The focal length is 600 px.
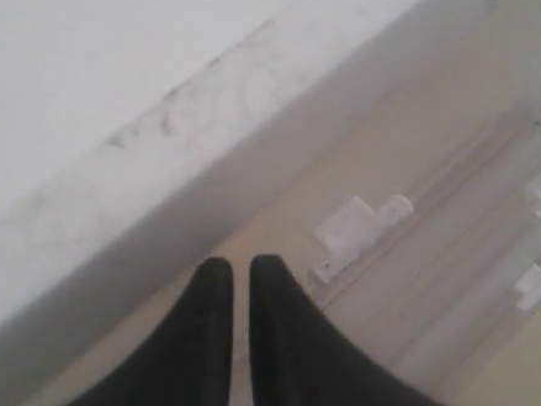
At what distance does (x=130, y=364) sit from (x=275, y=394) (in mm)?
18

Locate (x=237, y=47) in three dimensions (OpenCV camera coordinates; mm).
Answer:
(-6, -29, 112)

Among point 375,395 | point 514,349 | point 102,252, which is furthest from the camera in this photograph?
point 514,349

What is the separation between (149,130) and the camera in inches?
4.15

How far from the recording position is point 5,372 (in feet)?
0.318

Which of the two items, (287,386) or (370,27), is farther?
(370,27)

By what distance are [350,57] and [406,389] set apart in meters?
0.059

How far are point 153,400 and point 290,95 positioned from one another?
5.7 centimetres

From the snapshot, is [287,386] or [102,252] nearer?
[287,386]

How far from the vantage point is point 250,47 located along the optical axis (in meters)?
0.111

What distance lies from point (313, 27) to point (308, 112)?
0.016 metres

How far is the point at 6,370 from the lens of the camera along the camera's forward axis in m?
0.097

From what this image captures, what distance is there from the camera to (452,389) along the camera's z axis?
295 millimetres

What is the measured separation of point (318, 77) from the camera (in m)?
0.106

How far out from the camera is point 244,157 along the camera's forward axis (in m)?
0.106

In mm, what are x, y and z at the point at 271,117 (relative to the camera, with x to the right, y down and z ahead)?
(0, -15, 104)

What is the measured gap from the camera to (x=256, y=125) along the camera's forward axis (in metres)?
0.103

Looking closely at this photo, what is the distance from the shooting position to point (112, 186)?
0.101m

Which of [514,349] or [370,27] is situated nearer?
[370,27]

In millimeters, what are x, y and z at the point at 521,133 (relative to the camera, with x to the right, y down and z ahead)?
(80, -22, 198)

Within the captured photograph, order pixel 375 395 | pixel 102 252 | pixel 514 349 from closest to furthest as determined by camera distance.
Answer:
pixel 375 395
pixel 102 252
pixel 514 349

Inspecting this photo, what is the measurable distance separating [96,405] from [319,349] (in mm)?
30
